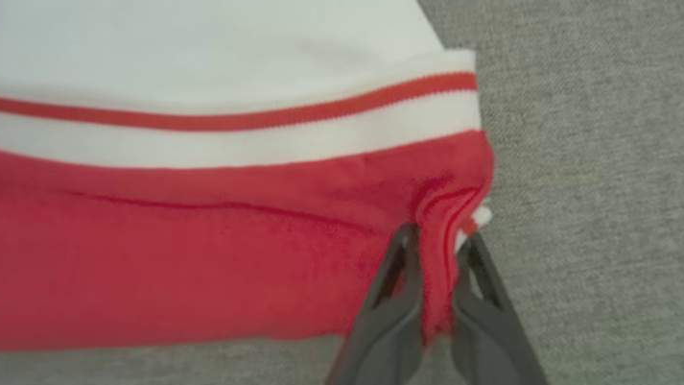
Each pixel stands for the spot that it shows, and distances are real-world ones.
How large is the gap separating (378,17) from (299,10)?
0.020m

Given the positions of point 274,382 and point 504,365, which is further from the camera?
point 274,382

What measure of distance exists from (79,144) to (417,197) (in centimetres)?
8.2

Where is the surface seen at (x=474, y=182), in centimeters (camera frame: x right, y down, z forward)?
(2.9, -0.2, 10.1)

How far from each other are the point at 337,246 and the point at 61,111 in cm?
7.7

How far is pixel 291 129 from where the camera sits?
0.116 metres

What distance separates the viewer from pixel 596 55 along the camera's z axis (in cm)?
11.5

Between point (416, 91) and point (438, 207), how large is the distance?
28mm

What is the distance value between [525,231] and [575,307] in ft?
0.065

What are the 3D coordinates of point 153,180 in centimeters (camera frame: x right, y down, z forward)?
(-4.3, -0.3, 11.8)

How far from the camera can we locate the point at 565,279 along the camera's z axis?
0.099m

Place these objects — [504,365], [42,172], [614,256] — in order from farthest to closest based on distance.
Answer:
1. [42,172]
2. [614,256]
3. [504,365]

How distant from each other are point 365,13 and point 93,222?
0.082 metres

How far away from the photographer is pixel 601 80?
0.112 m

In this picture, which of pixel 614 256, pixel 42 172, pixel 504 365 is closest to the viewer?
pixel 504 365

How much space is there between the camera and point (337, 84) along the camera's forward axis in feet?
0.384

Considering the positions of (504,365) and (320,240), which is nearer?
(504,365)

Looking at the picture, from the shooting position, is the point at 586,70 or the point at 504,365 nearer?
the point at 504,365

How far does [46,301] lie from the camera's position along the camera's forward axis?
0.376 ft

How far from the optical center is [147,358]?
0.109 meters

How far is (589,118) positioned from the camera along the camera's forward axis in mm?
110

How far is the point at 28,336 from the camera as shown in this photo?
114 millimetres

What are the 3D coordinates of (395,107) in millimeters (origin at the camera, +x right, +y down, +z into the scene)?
(13, -20, 110)
